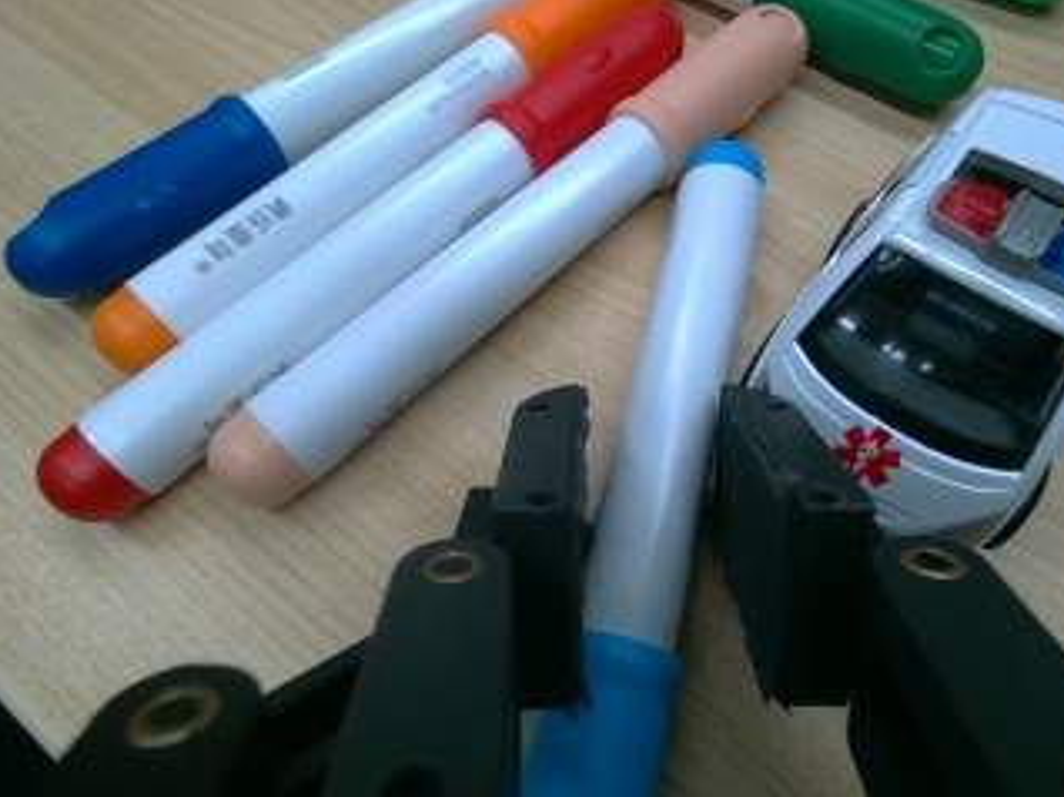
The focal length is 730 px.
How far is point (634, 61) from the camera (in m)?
0.142
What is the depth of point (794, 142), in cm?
14.7
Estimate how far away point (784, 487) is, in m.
0.070
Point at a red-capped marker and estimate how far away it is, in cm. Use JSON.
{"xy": [122, 453], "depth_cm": 10.5}
